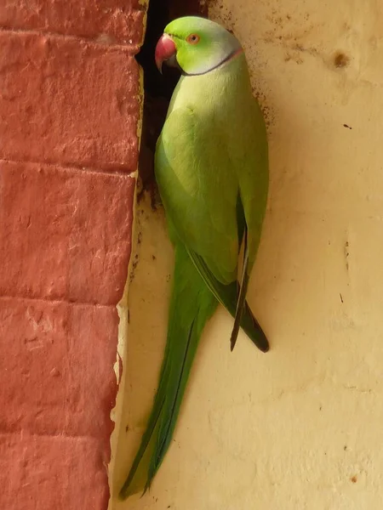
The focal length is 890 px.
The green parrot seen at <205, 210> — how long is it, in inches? It's about 14.4 in long.
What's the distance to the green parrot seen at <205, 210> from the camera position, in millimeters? Roughly 688 mm.
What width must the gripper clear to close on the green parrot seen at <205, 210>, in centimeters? Around 7.8 cm across.
